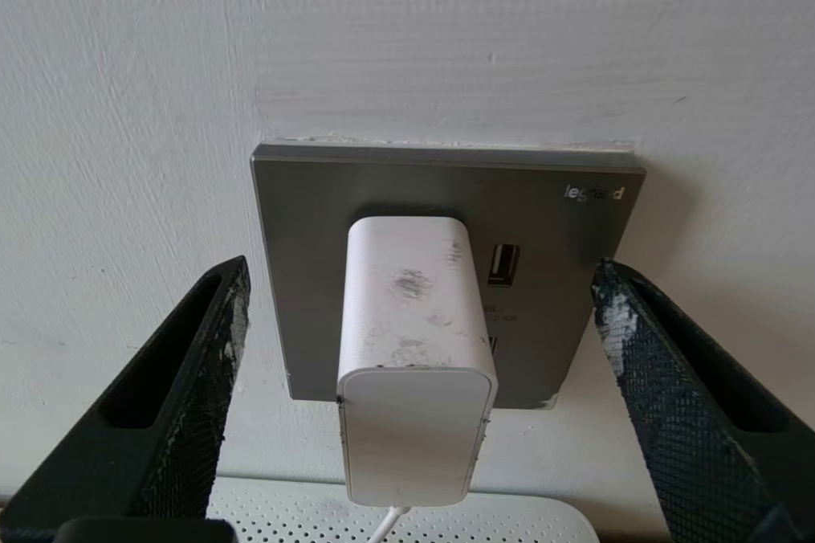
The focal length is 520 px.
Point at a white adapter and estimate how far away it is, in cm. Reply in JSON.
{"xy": [418, 384], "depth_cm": 8.8}
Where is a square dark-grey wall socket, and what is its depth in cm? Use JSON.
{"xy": [539, 202], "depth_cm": 11.3}
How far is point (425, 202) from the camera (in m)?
0.114
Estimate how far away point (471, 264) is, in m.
0.103
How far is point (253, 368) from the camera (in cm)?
17.3
